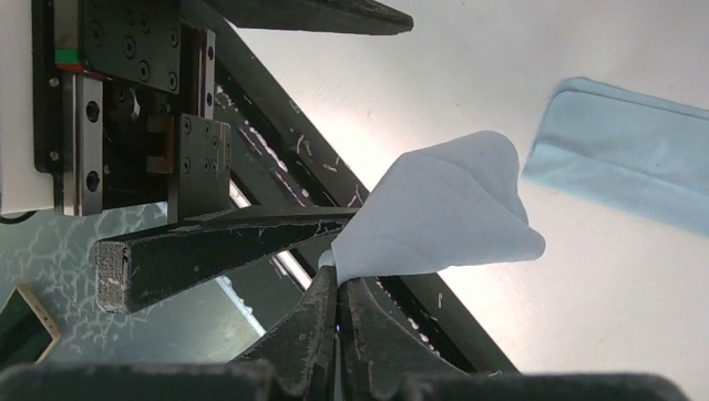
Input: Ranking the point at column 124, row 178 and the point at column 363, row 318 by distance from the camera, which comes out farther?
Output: point at column 124, row 178
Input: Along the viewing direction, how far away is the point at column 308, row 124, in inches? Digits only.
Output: 14.8
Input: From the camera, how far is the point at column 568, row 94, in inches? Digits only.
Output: 11.9
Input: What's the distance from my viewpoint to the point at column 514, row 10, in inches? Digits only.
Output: 12.0
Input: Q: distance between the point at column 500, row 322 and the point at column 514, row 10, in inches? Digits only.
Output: 8.4
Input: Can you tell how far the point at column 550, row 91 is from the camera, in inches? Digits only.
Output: 12.1
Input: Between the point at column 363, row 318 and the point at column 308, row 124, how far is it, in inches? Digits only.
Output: 11.5
